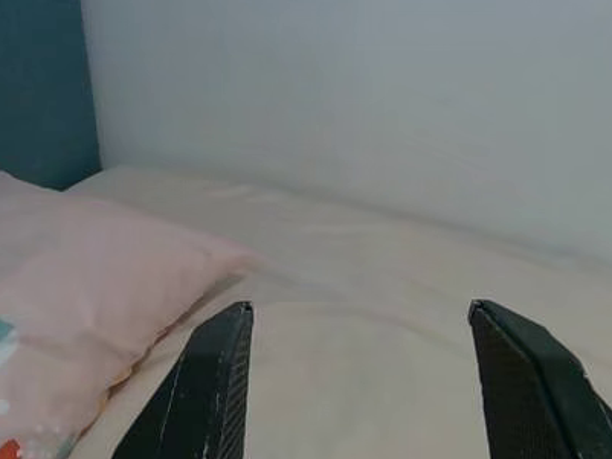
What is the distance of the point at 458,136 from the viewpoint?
0.822 meters

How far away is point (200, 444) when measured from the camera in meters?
0.073

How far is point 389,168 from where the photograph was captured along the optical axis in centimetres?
87.4

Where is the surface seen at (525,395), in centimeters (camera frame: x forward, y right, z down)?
(8.6, 3.1, 2.3)

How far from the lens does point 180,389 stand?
0.081m

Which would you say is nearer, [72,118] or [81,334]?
[81,334]

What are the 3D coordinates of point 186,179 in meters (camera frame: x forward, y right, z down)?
(0.947, -0.183, -0.077)

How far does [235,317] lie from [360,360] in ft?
1.810

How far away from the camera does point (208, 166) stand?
97.0 centimetres

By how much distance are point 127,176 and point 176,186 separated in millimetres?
89

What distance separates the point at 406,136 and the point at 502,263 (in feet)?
0.698

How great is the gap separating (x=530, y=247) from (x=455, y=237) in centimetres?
10.1

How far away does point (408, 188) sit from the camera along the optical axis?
87.7 cm

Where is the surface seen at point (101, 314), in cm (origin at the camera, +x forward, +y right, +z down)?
(53.7, -18.0, 7.5)

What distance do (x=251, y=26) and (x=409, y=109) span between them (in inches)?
9.67

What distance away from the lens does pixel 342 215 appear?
0.874 m

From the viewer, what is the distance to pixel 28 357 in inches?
18.56

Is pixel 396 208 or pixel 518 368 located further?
pixel 396 208

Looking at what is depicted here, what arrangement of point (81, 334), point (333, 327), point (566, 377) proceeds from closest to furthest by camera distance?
1. point (566, 377)
2. point (81, 334)
3. point (333, 327)

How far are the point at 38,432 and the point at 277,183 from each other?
0.556 m

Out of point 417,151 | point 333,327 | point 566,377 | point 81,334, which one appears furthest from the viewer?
point 417,151

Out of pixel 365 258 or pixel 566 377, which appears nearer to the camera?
pixel 566 377

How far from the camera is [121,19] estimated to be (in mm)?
908
